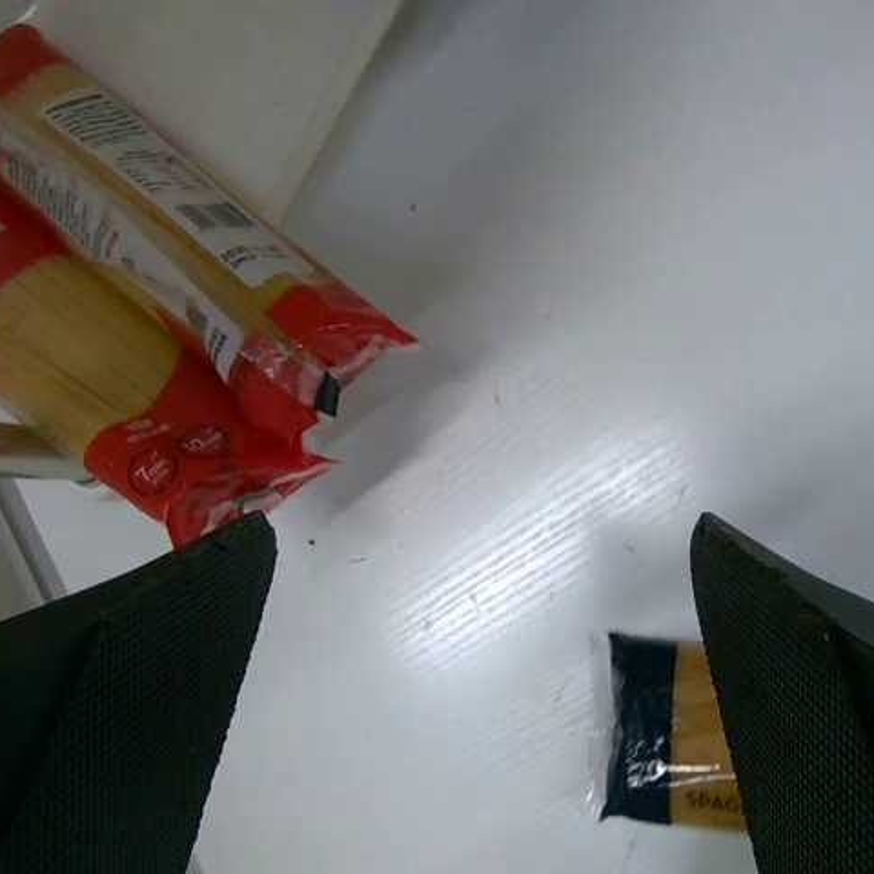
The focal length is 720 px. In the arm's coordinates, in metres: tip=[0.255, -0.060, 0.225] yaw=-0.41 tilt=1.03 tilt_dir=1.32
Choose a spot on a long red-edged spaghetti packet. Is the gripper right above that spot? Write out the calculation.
Long red-edged spaghetti packet: at (19, 314)
Where the gripper would land: (609, 532)
Gap right in the image ≈ -0.258 m
Gap up in the image ≈ 0.099 m
Image right, in the arm's axes = (cos(yaw), sin(yaw)) = (cos(-0.41), sin(-0.41)) = (0.917, -0.399)
Image up, in the arm's axes = (-sin(yaw), cos(yaw)) = (0.399, 0.917)
Move = gap right × image right + gap up × image up = -0.258 × (0.917, -0.399) + 0.099 × (0.399, 0.917) = (-0.197, 0.194) m
New position = tip + move = (0.255, -0.060) + (-0.197, 0.194) = (0.058, 0.134) m
Distance to move = √((-0.197)² + 0.194²) = 0.276 m
Lined up (within 0.02 m)? 0.276 ≥ 0.02, so no
